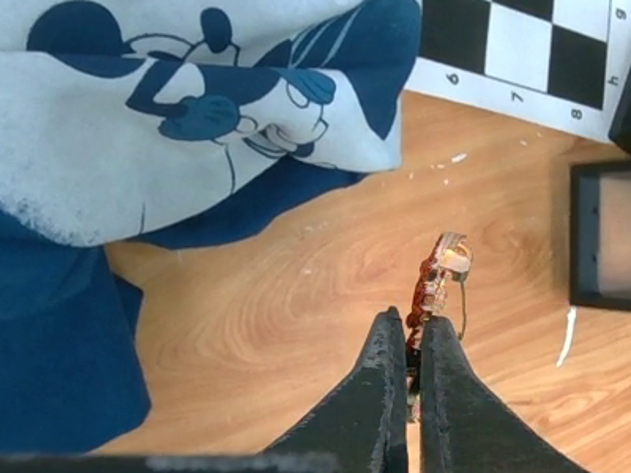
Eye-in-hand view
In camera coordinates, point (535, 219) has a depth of 327 millimeters.
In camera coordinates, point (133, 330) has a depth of 264 millimeters.
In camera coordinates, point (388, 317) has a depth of 136 millimeters.
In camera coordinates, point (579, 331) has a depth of 333 millimeters.
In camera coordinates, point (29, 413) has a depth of 235 millimeters.
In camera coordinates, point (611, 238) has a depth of 325 millimeters.
